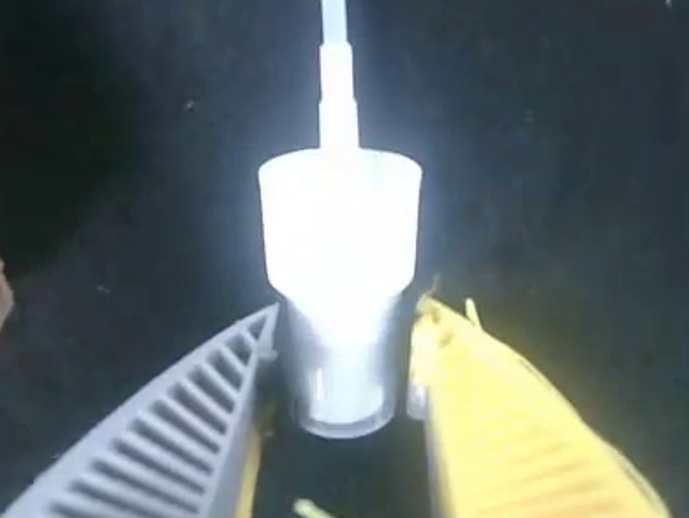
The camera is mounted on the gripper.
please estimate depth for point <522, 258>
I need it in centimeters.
Somewhere near 15.4 centimeters.
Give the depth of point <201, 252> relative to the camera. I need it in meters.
The camera is 0.149 meters from point <201, 252>.
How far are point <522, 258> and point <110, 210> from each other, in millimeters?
They're about 77 millimeters apart.
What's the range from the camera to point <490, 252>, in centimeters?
That's 15.3 centimeters.
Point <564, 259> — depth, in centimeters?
Approximately 15.5 centimeters.
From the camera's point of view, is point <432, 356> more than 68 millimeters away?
yes
